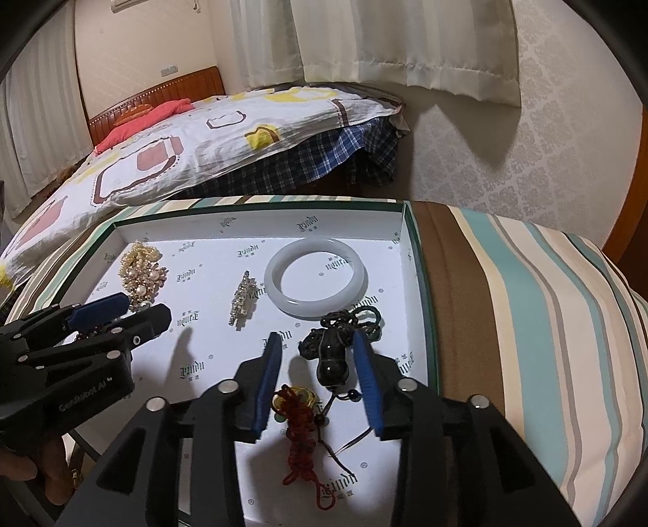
farther from camera: the surface at (x=186, y=101) or the surface at (x=315, y=244)? the surface at (x=186, y=101)
How far is the surface at (x=137, y=186) from me, looking through this camera? Its depth is about 41.8cm.
Ranking the surface at (x=323, y=125) and the surface at (x=134, y=326) by distance from the camera, which comes out farther? The surface at (x=323, y=125) is the more distant one.
what is distance of the surface at (x=390, y=131) to the camera Looks like 67.0cm.
Quick one: depth of the surface at (x=237, y=189)? I'd say 56.6cm.
Calculate the distance from the surface at (x=323, y=125) to the surface at (x=137, y=186). It comes to 48.4cm.
